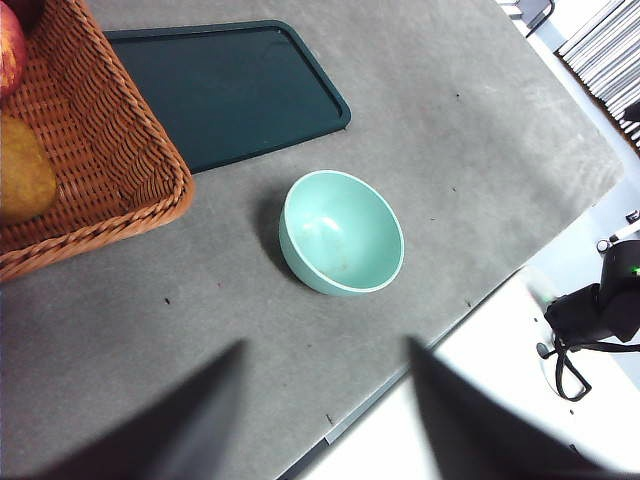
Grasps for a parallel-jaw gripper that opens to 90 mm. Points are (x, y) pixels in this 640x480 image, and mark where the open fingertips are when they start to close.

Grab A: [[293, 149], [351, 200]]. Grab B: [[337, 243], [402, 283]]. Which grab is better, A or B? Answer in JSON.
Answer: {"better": "B", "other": "finger_hits_object"}

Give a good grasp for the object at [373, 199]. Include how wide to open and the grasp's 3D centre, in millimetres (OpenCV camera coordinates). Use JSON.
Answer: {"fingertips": [[259, 187], [324, 240]], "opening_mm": 75, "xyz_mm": [-32, -24, 410]}

